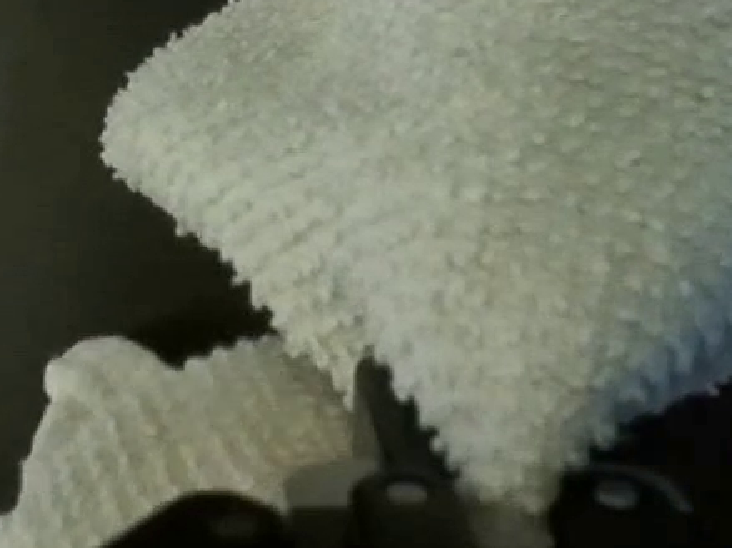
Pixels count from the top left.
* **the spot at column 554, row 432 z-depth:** 5 inches
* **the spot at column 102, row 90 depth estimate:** 11 inches
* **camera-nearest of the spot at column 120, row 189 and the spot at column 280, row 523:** the spot at column 280, row 523
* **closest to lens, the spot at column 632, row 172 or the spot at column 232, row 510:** the spot at column 232, row 510
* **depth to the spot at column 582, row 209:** 6 inches
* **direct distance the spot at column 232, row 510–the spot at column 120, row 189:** 7 inches
